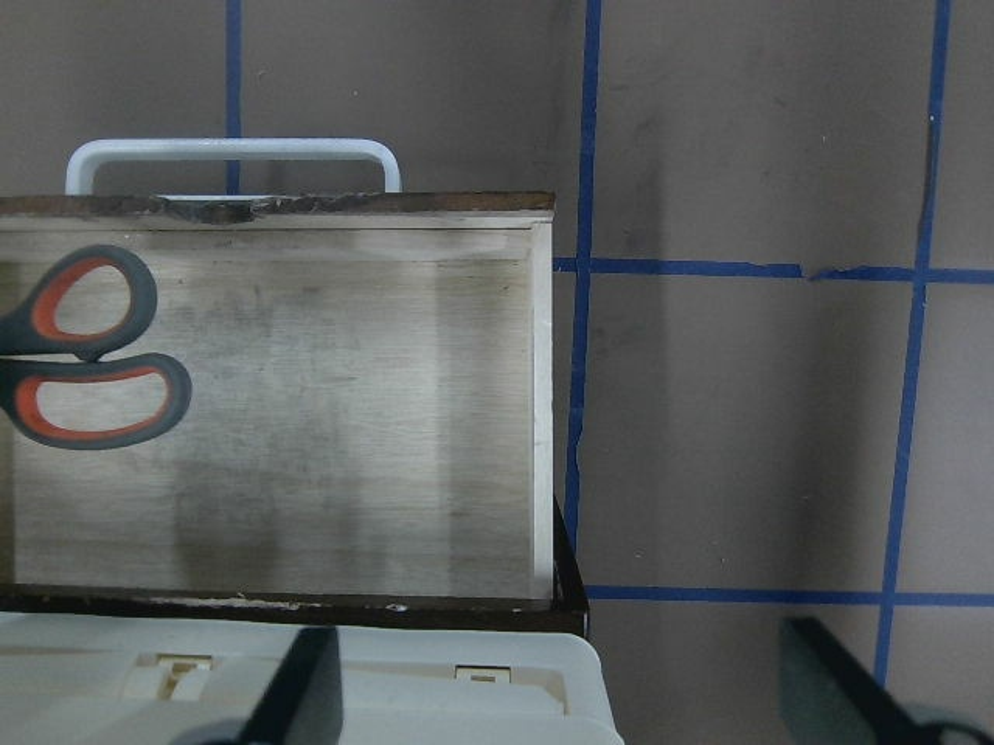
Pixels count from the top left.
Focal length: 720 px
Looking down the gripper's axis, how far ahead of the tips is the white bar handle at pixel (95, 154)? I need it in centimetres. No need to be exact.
approximately 22 cm
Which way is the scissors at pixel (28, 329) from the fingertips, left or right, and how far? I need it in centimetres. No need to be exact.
left: 21 cm
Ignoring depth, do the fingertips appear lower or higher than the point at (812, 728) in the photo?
higher
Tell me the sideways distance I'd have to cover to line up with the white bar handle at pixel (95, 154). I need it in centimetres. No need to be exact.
left: 22 cm
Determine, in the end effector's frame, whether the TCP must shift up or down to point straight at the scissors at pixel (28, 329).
up
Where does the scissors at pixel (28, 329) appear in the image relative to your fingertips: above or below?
above
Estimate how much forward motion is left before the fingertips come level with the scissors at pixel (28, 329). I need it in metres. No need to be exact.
approximately 0.14 m
